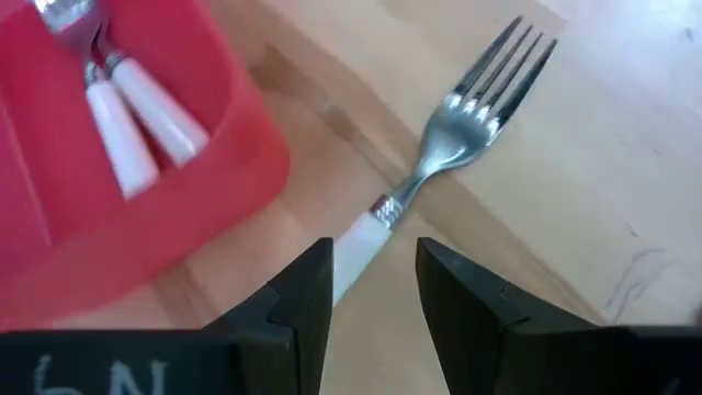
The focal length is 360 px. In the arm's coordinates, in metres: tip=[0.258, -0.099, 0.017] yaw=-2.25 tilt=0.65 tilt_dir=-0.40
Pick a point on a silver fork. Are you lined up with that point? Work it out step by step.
Silver fork: at (455, 131)
Where the gripper would land if lowered vertically: (391, 260)
Error right in the picture ≈ 0.026 m
Error up in the picture ≈ 0.048 m
Picture right, in the arm's axes = (cos(yaw), sin(yaw)) = (cos(-2.25), sin(-2.25)) = (-0.628, -0.778)
Picture up, in the arm's axes = (-sin(yaw), cos(yaw)) = (0.778, -0.628)
Move = error right · picture right + error up · picture up = 0.026 · (-0.628, -0.778) + 0.048 · (0.778, -0.628) = (0.021, -0.050) m
New position = tip + move = (0.258, -0.099) + (0.021, -0.050) = (0.279, -0.149) m
Length of the move = √(0.021² + (-0.050)²) = 0.054 m
Lined up (within 0.02 m)? 0.054 ≥ 0.02, so no
